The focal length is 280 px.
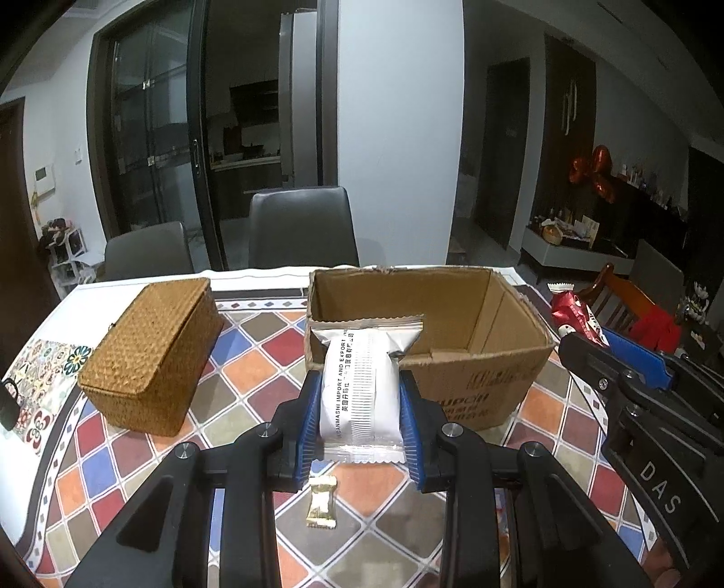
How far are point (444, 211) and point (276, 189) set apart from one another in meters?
0.847

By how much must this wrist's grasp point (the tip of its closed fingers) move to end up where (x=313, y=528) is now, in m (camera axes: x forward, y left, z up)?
(0.081, 0.045, -0.187)

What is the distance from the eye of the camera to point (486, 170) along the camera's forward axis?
2.848 metres

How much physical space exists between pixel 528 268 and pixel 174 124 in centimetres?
294.7

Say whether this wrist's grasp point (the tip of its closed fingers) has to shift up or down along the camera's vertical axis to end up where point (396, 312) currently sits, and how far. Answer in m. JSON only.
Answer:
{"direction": "up", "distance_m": 0.028}

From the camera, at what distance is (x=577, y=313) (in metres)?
0.110

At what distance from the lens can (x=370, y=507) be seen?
234 mm

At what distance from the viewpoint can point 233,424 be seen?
309 mm

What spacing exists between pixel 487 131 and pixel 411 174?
8.006 ft

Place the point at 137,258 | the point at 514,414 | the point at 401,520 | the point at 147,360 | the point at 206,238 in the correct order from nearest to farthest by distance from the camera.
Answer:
the point at 401,520 < the point at 147,360 < the point at 514,414 < the point at 137,258 < the point at 206,238

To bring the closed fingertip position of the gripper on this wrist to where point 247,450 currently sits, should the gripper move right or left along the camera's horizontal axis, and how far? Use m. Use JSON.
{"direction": "left", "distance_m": 0.031}

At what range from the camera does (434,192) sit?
1.277 meters

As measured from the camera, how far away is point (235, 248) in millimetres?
2461

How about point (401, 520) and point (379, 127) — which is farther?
point (379, 127)

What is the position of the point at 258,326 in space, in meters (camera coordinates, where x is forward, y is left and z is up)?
(0.473, 0.178, -0.034)

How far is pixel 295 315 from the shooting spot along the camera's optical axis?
50.1 cm

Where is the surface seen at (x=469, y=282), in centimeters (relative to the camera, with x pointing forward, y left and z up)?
(33.8, -14.2, 3.2)

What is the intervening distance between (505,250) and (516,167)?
90.1 centimetres

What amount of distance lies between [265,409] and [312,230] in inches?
30.00

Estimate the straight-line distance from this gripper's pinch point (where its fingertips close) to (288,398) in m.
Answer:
0.254

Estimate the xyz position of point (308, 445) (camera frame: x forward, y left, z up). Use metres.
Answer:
(0.082, 0.016, -0.045)

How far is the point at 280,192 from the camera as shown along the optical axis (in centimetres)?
94.1

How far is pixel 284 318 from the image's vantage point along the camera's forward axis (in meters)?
0.492

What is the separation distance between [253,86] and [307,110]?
90.36 inches

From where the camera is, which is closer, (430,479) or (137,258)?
(430,479)

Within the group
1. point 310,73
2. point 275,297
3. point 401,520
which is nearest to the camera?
point 401,520

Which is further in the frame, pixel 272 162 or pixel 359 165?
pixel 272 162
